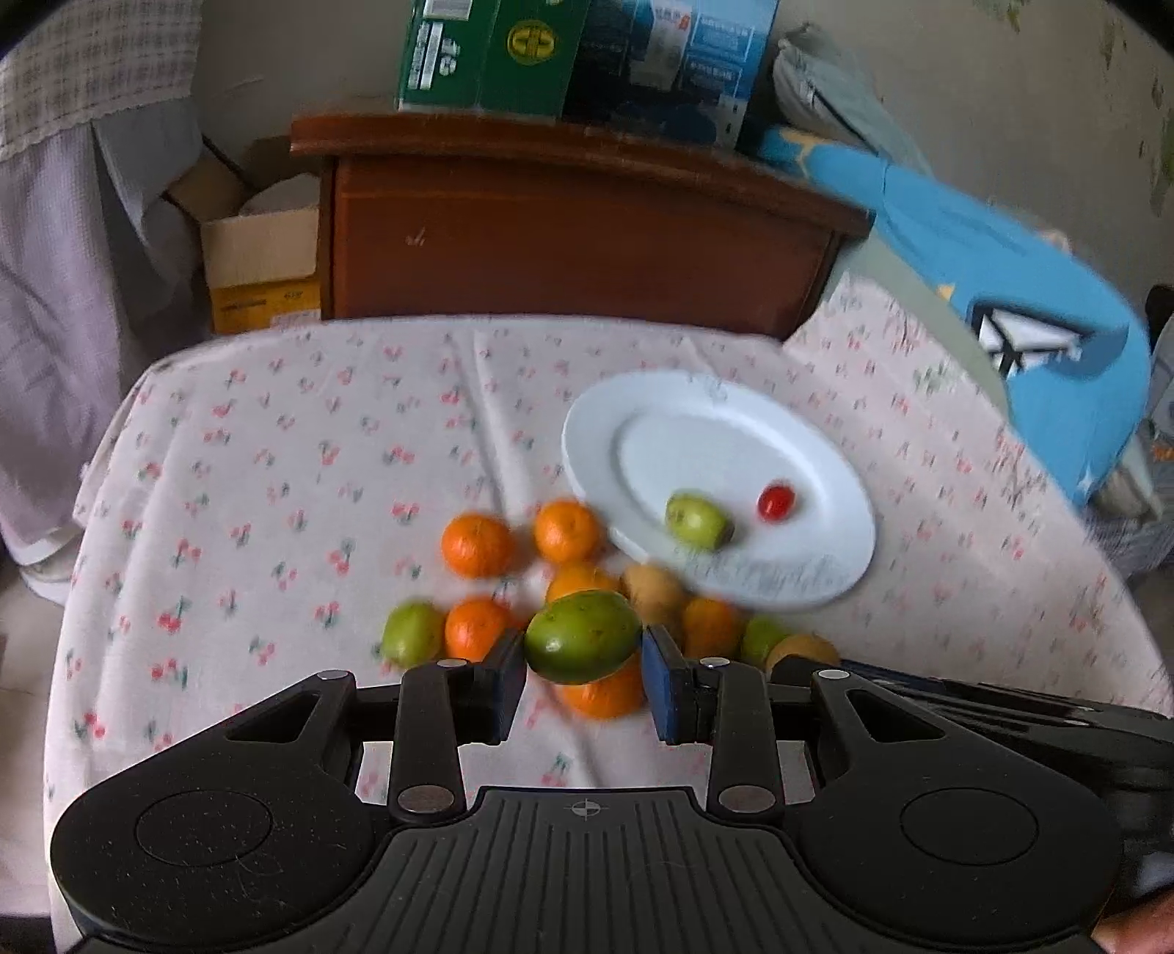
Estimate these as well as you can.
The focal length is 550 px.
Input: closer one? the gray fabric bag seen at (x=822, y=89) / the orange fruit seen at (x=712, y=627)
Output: orange fruit
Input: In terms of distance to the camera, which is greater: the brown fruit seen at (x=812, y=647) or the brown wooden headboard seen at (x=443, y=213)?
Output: brown wooden headboard
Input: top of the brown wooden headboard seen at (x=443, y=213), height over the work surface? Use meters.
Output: 0.158
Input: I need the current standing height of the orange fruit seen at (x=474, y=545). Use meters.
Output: 0.021
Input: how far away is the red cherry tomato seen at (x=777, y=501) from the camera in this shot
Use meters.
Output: 0.302
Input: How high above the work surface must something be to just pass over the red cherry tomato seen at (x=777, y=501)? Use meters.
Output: 0.019
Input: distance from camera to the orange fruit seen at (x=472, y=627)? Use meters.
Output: 0.202
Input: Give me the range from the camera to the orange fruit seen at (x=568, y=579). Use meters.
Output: 0.228
